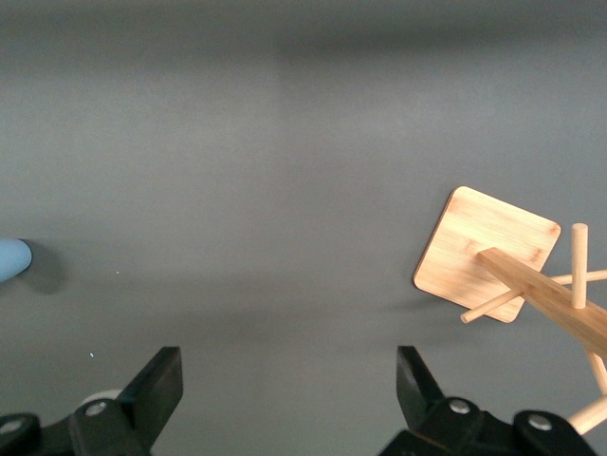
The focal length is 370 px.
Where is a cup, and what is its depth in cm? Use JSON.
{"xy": [14, 259], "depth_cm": 55.0}
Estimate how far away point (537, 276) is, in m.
0.398
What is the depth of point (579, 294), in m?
0.310
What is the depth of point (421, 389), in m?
0.116
